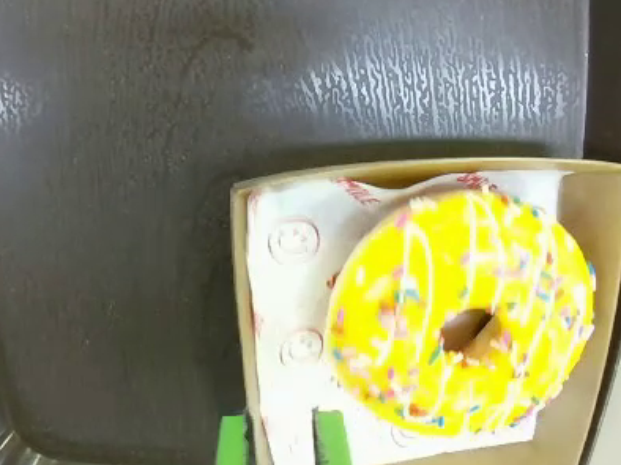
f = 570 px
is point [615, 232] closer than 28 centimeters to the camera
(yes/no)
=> Yes.
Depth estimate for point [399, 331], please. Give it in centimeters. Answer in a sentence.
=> In this image, the depth of point [399, 331] is roughly 18.2 centimeters.
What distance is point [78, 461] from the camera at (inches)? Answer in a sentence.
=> The estimated depth of point [78, 461] from the camera is 9.7 inches.
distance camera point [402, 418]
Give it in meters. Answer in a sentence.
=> Point [402, 418] appears at a camera distance of 0.196 meters.
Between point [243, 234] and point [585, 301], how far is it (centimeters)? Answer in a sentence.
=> From point [585, 301] to point [243, 234] it is 12.4 centimeters.
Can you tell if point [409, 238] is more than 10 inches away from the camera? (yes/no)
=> No.
